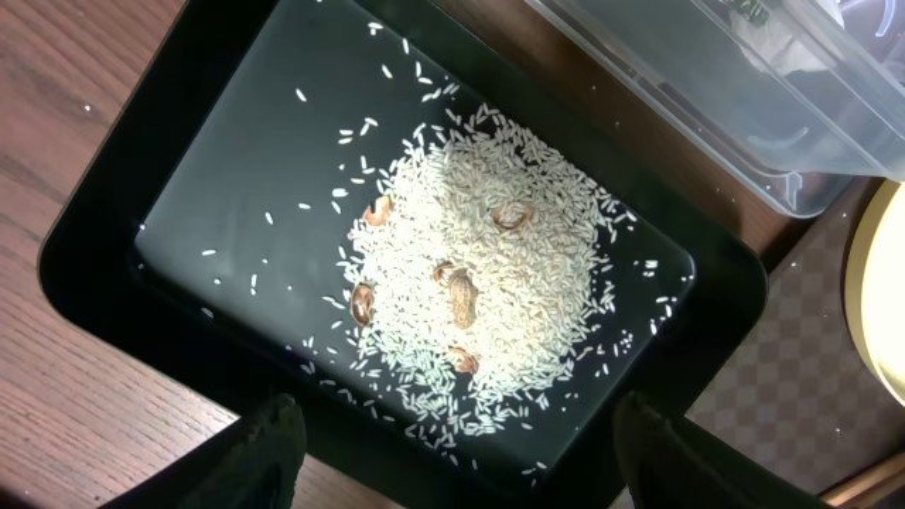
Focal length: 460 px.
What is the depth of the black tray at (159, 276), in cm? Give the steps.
Actual span ≈ 26.4 cm
Opposite edges: (135, 94), (629, 386)
Span in pixels = sqrt((629 - 135)^2 + (386 - 94)^2) = 574 px
Depth = focal length * actual span / span in pixels = 460 * 26.4 / 574 = 21.2 cm
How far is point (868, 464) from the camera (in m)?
0.28
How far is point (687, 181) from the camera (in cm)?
23.6
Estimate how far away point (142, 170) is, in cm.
19.7
